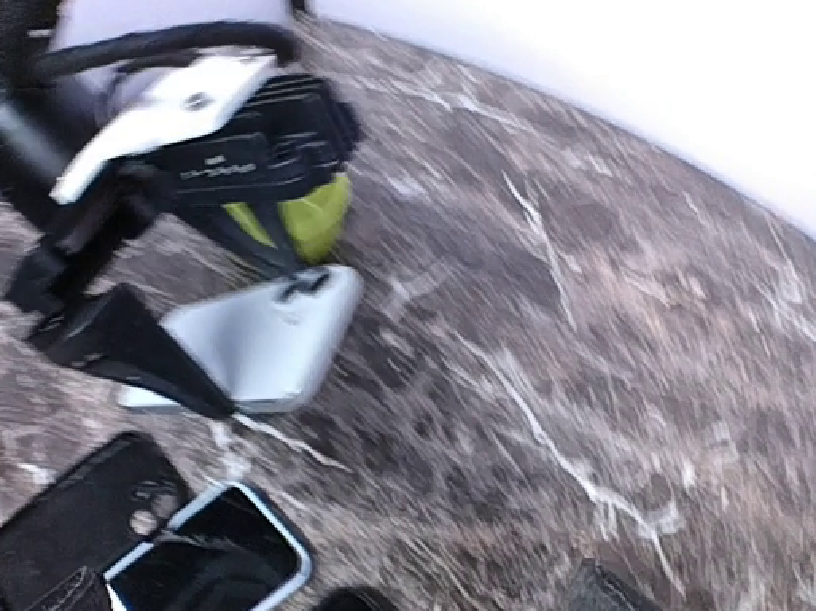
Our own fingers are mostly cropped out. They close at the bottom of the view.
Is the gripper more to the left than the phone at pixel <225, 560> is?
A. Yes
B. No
B

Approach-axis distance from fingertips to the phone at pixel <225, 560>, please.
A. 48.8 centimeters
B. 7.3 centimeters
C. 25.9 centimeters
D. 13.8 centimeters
D

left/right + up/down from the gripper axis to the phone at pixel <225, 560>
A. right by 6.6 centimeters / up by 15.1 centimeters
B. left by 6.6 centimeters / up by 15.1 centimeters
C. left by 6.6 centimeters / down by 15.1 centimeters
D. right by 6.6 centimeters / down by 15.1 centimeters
C

